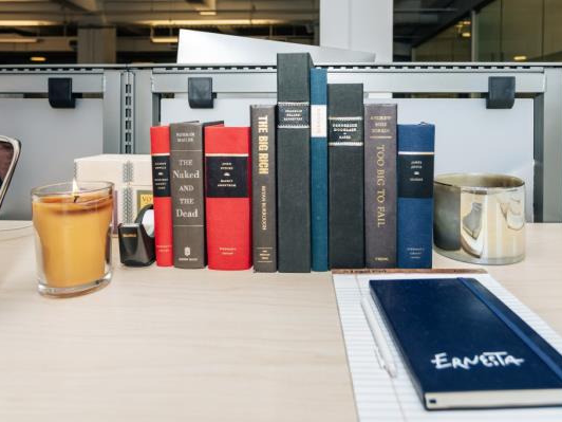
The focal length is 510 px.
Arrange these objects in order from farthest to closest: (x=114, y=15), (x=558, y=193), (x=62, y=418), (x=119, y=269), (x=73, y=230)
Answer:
(x=114, y=15), (x=558, y=193), (x=119, y=269), (x=73, y=230), (x=62, y=418)

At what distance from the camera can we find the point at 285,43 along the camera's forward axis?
122 centimetres

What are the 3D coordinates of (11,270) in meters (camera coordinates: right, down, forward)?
(-0.42, 0.09, 0.80)

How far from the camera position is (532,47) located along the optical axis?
4199mm

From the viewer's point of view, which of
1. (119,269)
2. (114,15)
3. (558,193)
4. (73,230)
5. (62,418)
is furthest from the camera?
(114,15)

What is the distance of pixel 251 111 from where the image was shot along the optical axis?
0.78 metres

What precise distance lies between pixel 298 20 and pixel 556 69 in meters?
6.84

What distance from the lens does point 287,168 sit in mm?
778

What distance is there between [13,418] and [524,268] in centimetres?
72

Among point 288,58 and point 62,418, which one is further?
point 288,58

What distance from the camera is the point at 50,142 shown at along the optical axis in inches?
49.9

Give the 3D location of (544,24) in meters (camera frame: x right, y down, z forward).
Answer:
(2.07, -1.46, 3.98)

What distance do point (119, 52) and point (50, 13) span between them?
88.7 inches

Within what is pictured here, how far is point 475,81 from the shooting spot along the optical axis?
1156 millimetres

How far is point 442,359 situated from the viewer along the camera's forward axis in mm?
452

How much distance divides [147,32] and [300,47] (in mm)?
8832

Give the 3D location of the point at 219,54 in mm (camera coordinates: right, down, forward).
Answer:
(-151, -382, 1240)

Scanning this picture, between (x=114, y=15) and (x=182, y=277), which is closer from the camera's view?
(x=182, y=277)

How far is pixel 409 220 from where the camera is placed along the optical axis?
786 mm

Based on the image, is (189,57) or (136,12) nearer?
(189,57)

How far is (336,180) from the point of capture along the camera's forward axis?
2.57ft

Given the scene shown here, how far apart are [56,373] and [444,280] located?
491 millimetres

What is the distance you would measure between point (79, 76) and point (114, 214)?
0.44 meters
